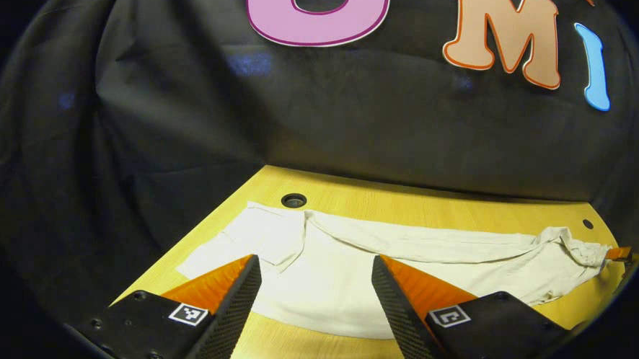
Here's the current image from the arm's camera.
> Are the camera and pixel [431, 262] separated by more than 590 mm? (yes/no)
No.
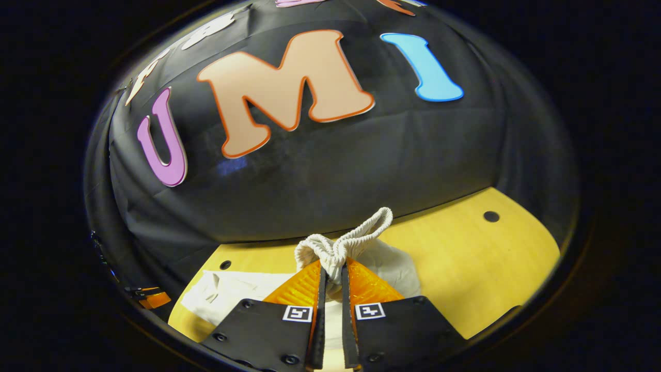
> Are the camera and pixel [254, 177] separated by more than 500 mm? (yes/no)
No.
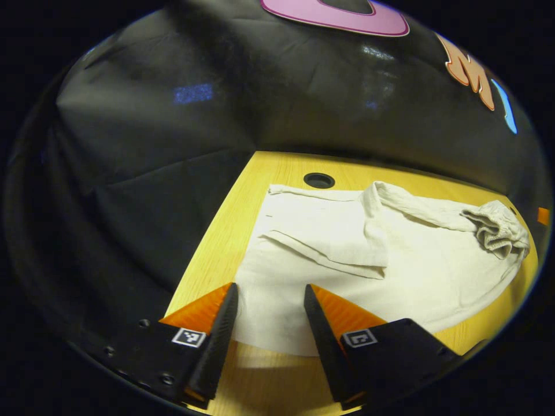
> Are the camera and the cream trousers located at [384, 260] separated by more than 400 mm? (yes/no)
No.
